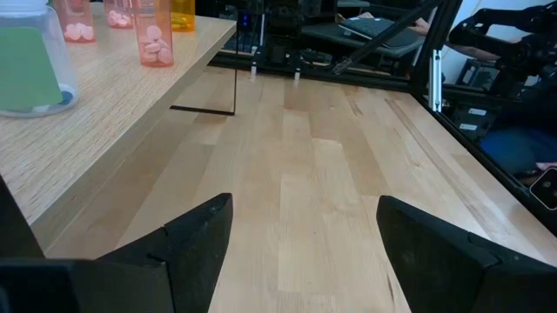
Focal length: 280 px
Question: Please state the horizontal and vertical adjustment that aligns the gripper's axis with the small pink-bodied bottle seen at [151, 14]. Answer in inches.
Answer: 4 inches to the left, 3 inches up

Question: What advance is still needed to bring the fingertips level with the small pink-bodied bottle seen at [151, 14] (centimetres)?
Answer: 11 centimetres

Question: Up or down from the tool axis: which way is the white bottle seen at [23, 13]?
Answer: up

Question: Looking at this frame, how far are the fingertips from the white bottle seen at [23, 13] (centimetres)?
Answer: 13 centimetres

